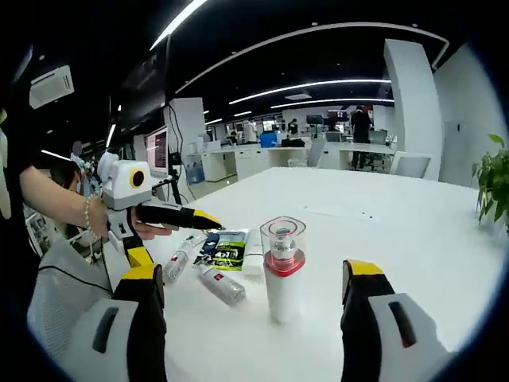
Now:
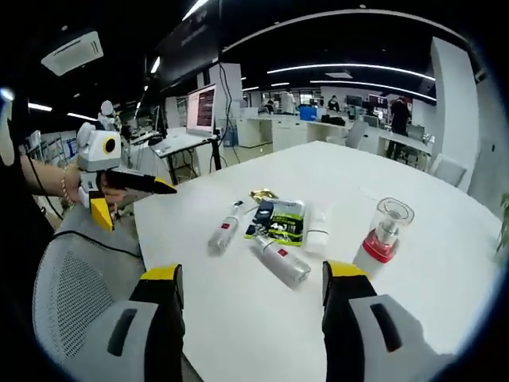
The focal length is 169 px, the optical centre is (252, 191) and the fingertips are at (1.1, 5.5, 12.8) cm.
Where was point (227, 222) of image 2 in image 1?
[176, 255]
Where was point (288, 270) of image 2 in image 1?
[223, 291]
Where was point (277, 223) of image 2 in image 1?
[220, 251]
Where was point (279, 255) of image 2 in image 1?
[215, 279]
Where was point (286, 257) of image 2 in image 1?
[221, 280]
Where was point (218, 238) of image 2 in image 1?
[168, 269]
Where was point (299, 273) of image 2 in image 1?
[234, 293]
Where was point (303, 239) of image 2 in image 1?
[243, 263]
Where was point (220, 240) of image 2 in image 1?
[170, 271]
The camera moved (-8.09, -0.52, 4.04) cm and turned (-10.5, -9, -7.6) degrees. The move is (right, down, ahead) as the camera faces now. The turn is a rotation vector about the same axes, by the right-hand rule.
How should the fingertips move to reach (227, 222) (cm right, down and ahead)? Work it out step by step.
Match in image 1: (176, 255)
Lens distortion: too large to triangulate
Estimated depth: about 34.0 cm
Right of the camera = (x - centre x) * depth / focal length = (227 - 252) * 34.0 / 169 = -5.0 cm
Down from the camera = (y - centre y) * depth / focal length = (222 - 191) * 34.0 / 169 = 6.2 cm
From the fingertips = (right, down, depth) - fingertips = (-5.0, 6.2, 34.0) - (1.1, 5.5, 12.8) = (-6.1, 0.7, 21.2) cm
Is that point where the fingertips would close? no
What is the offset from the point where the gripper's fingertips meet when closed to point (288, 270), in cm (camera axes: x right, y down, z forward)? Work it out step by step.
Match in image 1: (223, 291)
Lens distortion: too large to triangulate
Estimated depth: about 23.3 cm
Right of the camera: about 5.5 cm
Down from the camera: about 12.0 cm
From the fingertips = (right, down, depth) - fingertips = (5.5, 12.0, 23.3) - (1.1, 5.5, 12.8) = (4.4, 6.5, 10.5) cm
Is that point where the fingertips would close? no
